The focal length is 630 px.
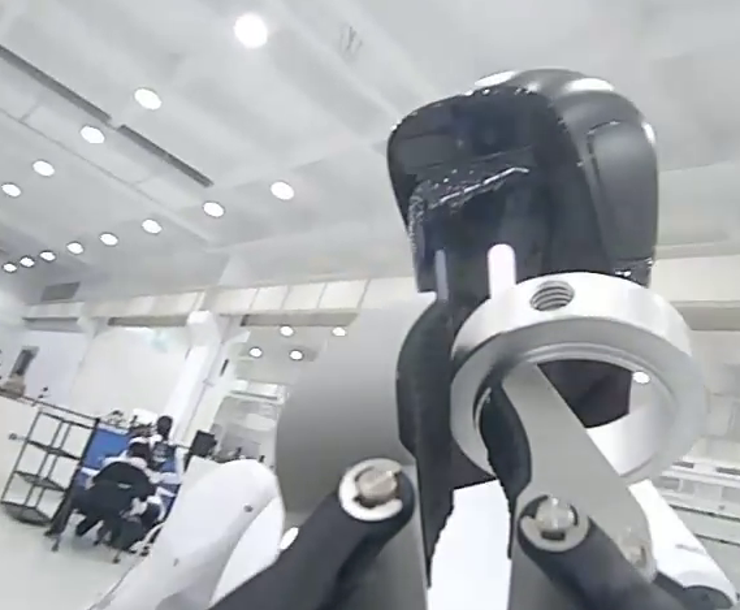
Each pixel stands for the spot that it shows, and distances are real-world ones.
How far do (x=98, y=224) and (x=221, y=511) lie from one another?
31.472ft

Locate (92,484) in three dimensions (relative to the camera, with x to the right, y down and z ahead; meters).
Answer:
(-2.193, 1.427, 5.137)

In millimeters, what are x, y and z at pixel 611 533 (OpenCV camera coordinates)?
(35, 33, 85)

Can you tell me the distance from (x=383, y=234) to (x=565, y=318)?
27.449ft

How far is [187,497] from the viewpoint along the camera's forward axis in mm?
539

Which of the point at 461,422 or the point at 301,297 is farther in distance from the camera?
the point at 301,297

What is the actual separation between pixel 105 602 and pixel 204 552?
0.377 ft

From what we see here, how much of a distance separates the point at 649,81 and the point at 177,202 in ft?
20.343

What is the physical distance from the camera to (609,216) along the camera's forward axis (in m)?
0.363

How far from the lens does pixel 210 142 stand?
807.0 centimetres

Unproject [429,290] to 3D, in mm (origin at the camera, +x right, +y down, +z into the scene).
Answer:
(41, -10, 428)

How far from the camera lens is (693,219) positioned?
6.706 meters

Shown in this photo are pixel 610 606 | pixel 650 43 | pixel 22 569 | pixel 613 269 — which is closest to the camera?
pixel 610 606

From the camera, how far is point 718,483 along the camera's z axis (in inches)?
316.71

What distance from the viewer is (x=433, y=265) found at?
0.424 metres

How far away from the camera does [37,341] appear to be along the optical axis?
8063 mm

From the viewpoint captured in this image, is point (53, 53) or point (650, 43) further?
point (53, 53)

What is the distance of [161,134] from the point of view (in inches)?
323.96

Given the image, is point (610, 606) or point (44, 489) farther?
point (44, 489)

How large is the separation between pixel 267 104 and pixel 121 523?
4546mm

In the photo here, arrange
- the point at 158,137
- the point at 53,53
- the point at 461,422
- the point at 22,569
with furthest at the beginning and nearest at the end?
1. the point at 158,137
2. the point at 53,53
3. the point at 22,569
4. the point at 461,422

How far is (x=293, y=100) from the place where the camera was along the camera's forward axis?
7.033 m

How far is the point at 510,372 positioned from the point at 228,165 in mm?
8580
